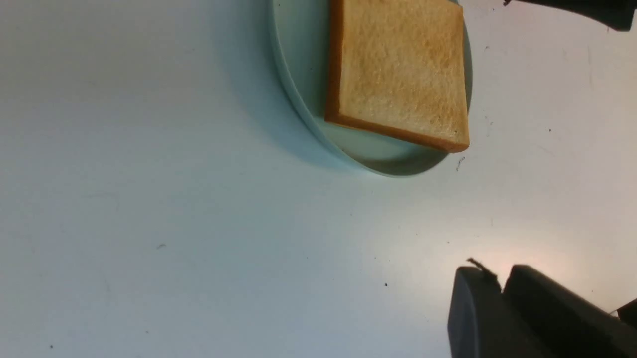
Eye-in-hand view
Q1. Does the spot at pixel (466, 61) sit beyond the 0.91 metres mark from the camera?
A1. No.

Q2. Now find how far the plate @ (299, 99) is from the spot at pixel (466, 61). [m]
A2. 0.182

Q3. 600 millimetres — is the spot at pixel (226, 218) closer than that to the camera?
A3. Yes.

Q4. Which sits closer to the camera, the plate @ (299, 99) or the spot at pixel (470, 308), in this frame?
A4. spot at pixel (470, 308)

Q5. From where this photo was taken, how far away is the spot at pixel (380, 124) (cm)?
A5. 28.0

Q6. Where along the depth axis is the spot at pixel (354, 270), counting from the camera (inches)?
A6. 11.5

